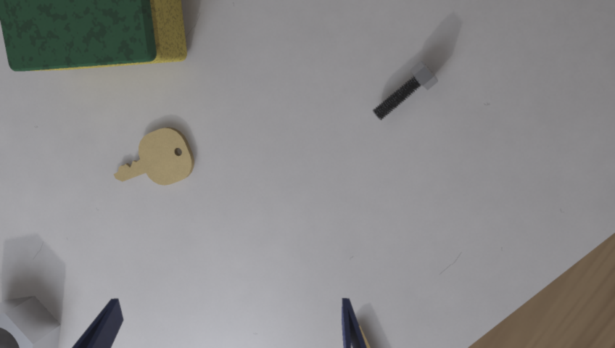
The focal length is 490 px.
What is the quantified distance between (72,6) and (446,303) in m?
0.200

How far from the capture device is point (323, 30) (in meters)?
0.203

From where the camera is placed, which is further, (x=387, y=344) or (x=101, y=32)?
(x=387, y=344)

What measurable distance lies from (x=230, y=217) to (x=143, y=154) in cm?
5.2

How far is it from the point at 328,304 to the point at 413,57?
0.119 m

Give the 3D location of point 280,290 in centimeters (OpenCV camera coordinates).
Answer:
(-1.3, 5.6, 23.6)

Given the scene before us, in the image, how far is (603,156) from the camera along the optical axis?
0.187 meters

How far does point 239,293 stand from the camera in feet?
0.794

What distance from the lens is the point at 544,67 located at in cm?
18.5

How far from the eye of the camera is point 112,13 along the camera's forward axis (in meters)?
0.190

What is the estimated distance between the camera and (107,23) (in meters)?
0.192

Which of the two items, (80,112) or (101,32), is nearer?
(101,32)

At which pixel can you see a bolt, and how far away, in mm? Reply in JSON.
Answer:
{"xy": [407, 90], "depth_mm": 193}

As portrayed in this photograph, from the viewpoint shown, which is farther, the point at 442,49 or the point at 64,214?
the point at 64,214

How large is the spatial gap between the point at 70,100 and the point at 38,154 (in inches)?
1.45

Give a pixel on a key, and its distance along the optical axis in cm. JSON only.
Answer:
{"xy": [161, 158], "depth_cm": 23.3}

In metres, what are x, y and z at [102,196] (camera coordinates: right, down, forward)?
(-0.105, 0.012, 0.250)

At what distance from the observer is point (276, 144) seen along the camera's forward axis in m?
0.219

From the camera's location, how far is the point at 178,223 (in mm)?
242
